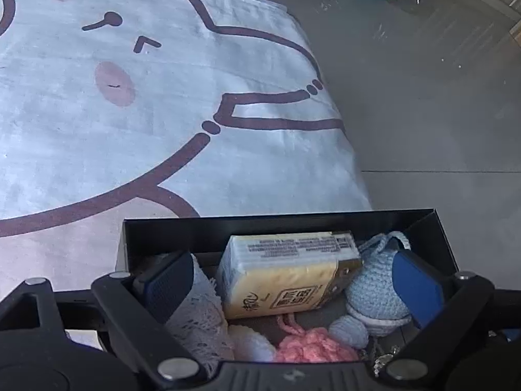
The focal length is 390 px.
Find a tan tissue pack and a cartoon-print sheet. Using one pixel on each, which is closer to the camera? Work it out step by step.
Tan tissue pack: at (266, 275), depth ≈ 18.7 cm
Cartoon-print sheet: at (53, 102), depth ≈ 23.8 cm
Compare the depths: 18.7 < 23.8
Closer to the camera: tan tissue pack
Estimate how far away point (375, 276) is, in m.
0.228
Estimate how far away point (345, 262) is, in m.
0.207
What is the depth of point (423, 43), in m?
0.978
